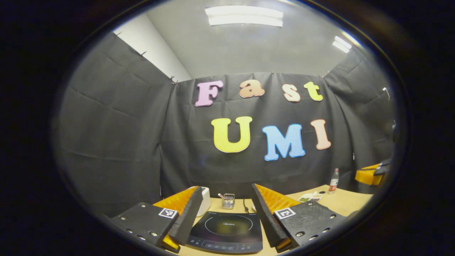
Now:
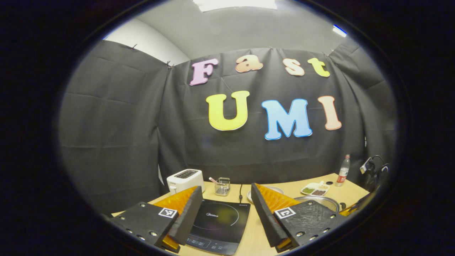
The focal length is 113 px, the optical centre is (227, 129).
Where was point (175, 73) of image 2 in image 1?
[180, 90]
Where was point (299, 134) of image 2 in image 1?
[293, 154]
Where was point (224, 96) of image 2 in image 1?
[228, 120]
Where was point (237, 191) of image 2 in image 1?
[241, 205]
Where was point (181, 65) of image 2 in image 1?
[186, 83]
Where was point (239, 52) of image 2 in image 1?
[243, 75]
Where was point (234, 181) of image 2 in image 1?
[237, 196]
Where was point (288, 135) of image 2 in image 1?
[284, 156]
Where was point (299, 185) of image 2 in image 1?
[296, 196]
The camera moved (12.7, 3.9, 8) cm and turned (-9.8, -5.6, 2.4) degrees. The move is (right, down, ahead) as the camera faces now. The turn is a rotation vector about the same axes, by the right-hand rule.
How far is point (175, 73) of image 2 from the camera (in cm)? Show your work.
Same point in image 1: (180, 90)
Lens distortion: too large to triangulate
Estimated depth ≈ 112.5 cm
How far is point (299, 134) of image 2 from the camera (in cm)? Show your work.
Same point in image 1: (293, 154)
Lens distortion: too large to triangulate
Estimated depth ≈ 71.8 cm
